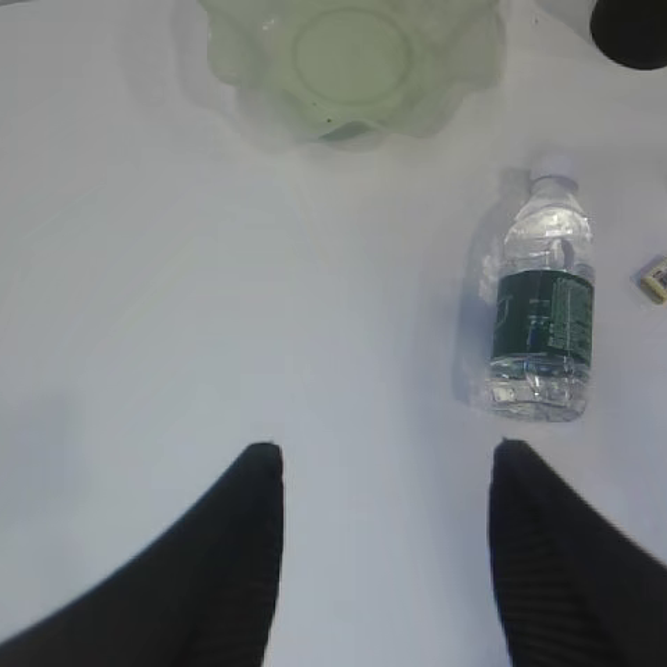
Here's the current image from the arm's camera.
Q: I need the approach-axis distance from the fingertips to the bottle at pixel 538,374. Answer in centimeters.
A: 26.0 centimeters
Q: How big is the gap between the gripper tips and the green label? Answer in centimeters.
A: 30.6 centimeters
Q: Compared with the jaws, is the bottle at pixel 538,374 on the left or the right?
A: Right
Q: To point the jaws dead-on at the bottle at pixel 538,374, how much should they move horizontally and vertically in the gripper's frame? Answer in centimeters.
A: Right by 9.2 centimeters, down by 10.6 centimeters
